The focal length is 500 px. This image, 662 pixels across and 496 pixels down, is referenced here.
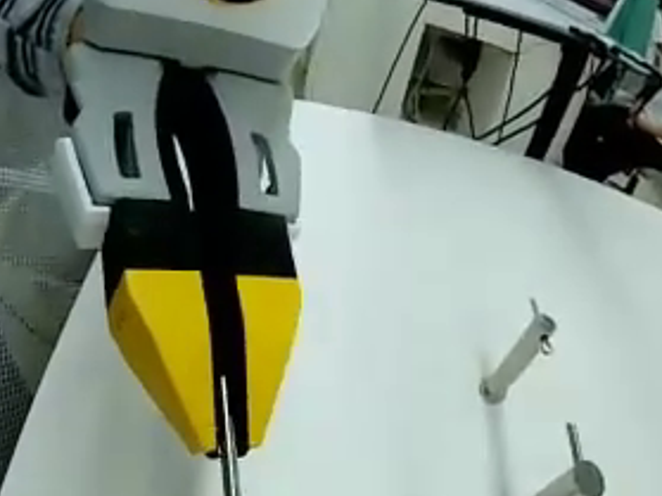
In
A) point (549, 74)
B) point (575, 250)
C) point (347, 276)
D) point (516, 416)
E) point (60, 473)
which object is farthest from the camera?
point (549, 74)

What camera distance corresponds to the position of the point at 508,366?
0.269m

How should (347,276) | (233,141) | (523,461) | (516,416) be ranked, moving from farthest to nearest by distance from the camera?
(347,276), (516,416), (523,461), (233,141)

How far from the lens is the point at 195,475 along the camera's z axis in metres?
0.202

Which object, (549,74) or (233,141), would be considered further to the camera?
(549,74)

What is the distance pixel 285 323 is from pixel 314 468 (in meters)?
0.119

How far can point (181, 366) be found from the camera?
4.38 inches

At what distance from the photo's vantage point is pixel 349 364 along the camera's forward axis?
27.7 centimetres

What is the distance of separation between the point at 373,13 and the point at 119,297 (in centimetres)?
194.3

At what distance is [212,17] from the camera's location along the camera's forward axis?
146 millimetres

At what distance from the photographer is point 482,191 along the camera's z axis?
487mm

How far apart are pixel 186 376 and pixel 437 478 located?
17.4 cm

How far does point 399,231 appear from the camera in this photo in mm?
391

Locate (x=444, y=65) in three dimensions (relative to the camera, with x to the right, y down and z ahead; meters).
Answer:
(0.626, -0.950, 2.470)

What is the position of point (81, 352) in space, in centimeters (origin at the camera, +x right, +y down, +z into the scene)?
(-13.0, 5.4, 23.6)

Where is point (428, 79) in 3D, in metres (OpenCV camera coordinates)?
(0.543, -0.887, 2.536)

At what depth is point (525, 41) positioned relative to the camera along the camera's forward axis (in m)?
1.858

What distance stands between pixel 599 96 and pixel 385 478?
2.480 metres

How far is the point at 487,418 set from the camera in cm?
27.2

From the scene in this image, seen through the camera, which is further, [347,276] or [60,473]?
[347,276]

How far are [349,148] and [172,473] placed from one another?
35.6 cm

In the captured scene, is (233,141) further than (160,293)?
Yes
